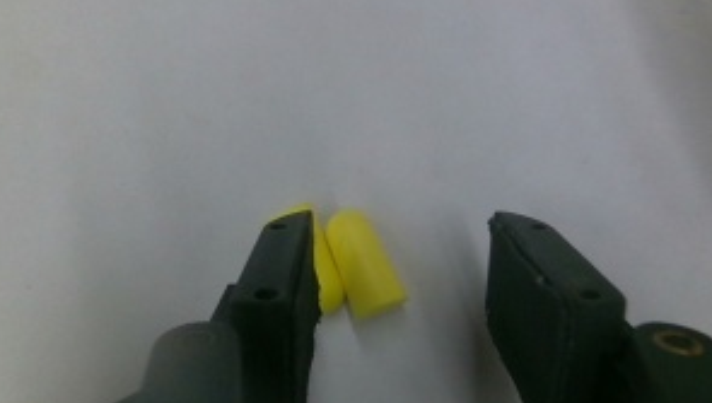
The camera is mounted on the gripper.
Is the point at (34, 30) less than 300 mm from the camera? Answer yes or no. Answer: Yes
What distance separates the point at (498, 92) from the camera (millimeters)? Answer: 133
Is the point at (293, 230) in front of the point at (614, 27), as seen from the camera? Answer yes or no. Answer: Yes
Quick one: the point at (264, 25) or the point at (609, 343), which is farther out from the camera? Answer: point at (264, 25)
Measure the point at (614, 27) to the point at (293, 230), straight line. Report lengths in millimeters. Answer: 102
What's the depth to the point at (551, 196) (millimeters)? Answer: 126
